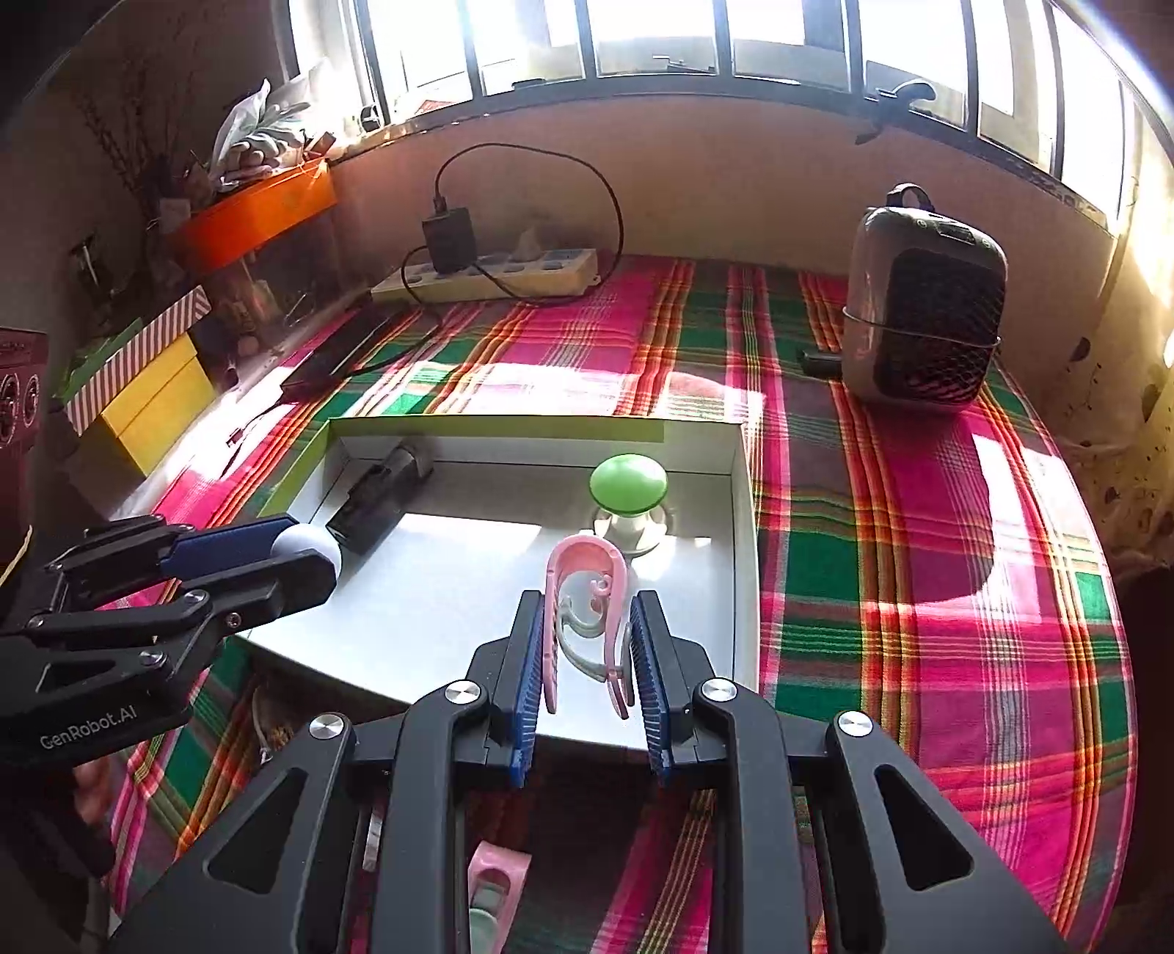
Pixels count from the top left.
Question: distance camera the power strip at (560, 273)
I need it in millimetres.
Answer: about 390 millimetres

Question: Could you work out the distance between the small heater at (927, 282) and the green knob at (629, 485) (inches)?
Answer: about 8.3 inches

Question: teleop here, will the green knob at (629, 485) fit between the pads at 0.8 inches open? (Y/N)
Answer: N

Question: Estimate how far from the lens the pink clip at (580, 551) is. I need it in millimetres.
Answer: about 126 millimetres

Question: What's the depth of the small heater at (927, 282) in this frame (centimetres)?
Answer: about 18.0 centimetres

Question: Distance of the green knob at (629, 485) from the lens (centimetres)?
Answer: about 18.9 centimetres

